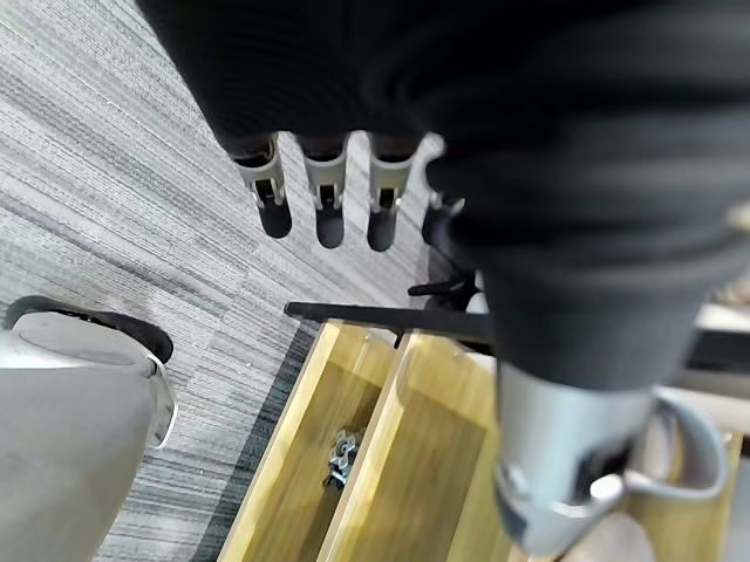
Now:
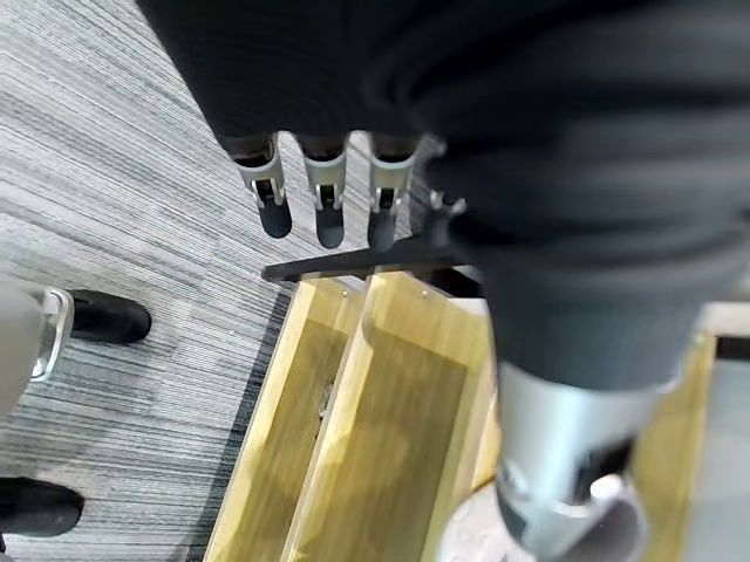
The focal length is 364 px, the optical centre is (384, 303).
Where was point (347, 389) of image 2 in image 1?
[376, 447]
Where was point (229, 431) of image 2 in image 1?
[233, 467]
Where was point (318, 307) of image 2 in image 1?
[339, 349]
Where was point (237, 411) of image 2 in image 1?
[243, 446]
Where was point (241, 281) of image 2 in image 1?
[264, 314]
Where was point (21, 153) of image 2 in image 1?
[69, 171]
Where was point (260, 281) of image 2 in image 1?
[282, 316]
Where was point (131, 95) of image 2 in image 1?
[184, 125]
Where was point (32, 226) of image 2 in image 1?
[69, 244]
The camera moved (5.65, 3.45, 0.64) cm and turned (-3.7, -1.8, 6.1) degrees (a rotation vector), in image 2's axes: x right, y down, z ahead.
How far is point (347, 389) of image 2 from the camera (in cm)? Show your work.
Match in image 1: (376, 447)
Lens distortion: small
Without the rotation = (376, 447) rotated by (3.7, 1.8, -6.1) degrees = (401, 420)
Disparity in x = 401 - 347 = 54 px
Pixels from centre = 401 - 384 = 17 px
Depth = (focal length · move right - pixels from centre · move ahead) / disparity = (364 · 5.65 - 17 · 0.64) / 54 = (2056.6 - 10.88) / 54 = 2045.72 / 54 = 37.9 cm
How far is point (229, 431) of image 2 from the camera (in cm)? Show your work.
Match in image 1: (233, 467)
Lens distortion: small
Without the rotation = (233, 467) rotated by (3.7, 1.8, -6.1) degrees = (266, 452)
Disparity in x = 266 - 229 = 37 px
Pixels from centre = 266 - 384 = -118 px
Depth = (focal length · move right - pixels from centre · move ahead) / disparity = (364 · 5.65 - (-118) · 0.64) / 37 = (2056.6 - (-75.52)) / 37 = 2132.12 / 37 = 57.6 cm
